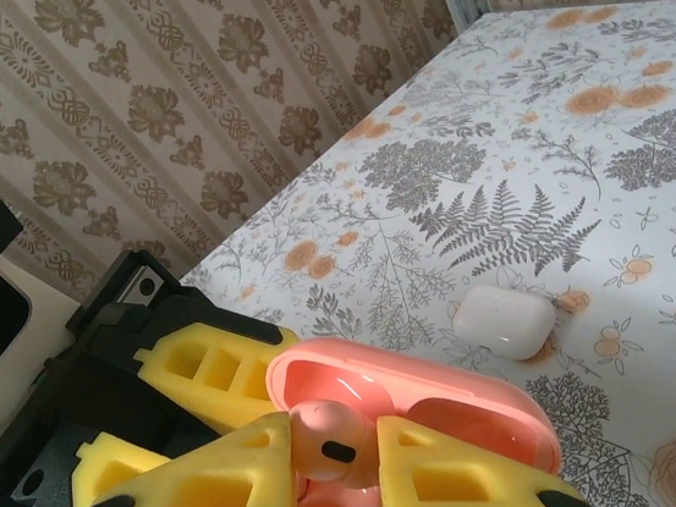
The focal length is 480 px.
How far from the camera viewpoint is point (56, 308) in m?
0.145

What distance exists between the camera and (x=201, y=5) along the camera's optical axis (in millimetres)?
565

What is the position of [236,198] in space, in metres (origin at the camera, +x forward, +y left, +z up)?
(0.670, 0.143, 0.077)

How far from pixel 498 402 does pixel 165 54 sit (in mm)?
594

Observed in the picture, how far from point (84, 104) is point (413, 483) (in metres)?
0.599

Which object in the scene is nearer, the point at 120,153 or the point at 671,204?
the point at 671,204

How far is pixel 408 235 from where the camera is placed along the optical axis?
1.405ft

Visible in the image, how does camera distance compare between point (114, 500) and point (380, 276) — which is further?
point (380, 276)

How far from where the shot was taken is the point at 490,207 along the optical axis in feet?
1.315

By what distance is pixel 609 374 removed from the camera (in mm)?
262

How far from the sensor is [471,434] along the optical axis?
0.309 ft

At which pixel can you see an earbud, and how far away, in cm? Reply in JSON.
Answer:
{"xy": [325, 444], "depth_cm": 8.3}

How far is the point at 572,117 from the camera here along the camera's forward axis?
425 millimetres

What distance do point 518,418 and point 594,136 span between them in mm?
377

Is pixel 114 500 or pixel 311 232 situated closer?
pixel 114 500

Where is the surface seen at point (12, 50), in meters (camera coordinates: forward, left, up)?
(0.494, 0.343, 0.214)

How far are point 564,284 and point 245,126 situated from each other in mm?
467

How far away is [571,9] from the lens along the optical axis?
0.558m
